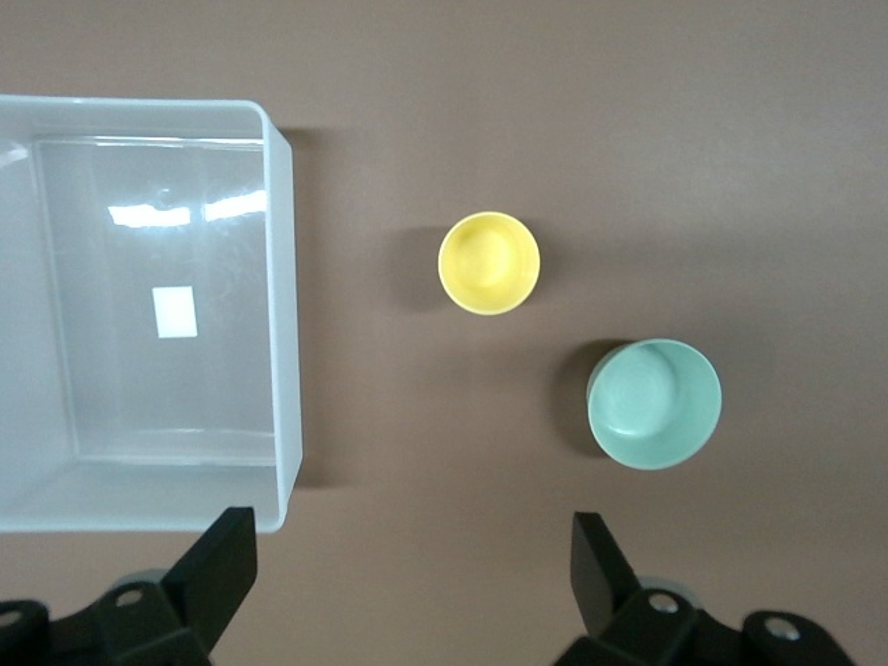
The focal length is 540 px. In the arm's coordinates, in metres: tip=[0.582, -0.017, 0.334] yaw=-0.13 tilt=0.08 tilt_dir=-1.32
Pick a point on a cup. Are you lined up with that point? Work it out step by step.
Cup: at (655, 389)
Spot straight below the gripper: (426, 345)
Error right in the image: about 0.220 m
Error up in the image: about -0.048 m
Image right, in the arm's axes = (cos(yaw), sin(yaw)) = (cos(-0.13), sin(-0.13)) = (0.992, -0.130)
Image up, in the arm's axes = (-sin(yaw), cos(yaw)) = (0.130, 0.992)
Move = error right * image right + error up * image up = 0.220 * (0.992, -0.130) + (-0.048) * (0.130, 0.992) = (0.212, -0.076) m
Target = tip + move = (0.582, -0.017) + (0.212, -0.076) = (0.794, -0.093) m
Length of the move = sqrt(0.212^2 + (-0.076)^2) = 0.225 m
Lined up (within 0.02 m)? 0.225 >= 0.02, so no
